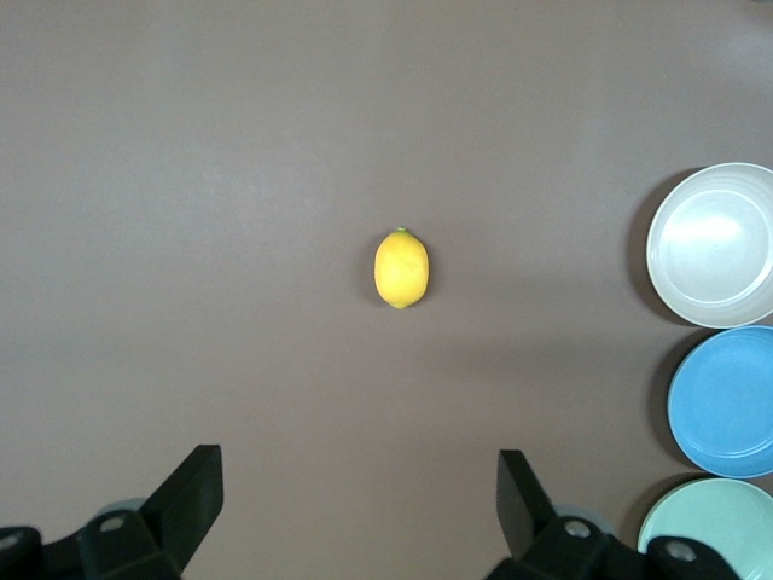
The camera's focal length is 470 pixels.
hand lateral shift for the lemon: Right: 2.2cm.
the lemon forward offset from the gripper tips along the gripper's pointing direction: 36.2cm.
